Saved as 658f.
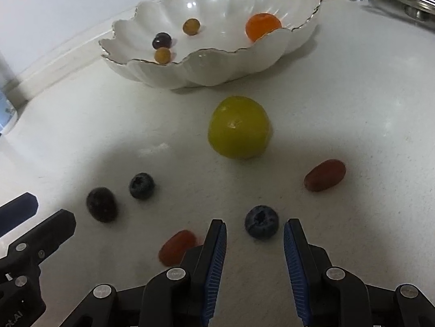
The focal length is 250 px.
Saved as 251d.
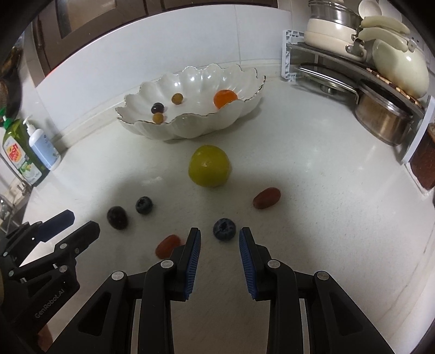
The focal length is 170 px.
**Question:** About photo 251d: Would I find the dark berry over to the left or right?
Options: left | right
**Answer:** left

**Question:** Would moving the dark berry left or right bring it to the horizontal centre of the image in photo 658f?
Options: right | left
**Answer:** right

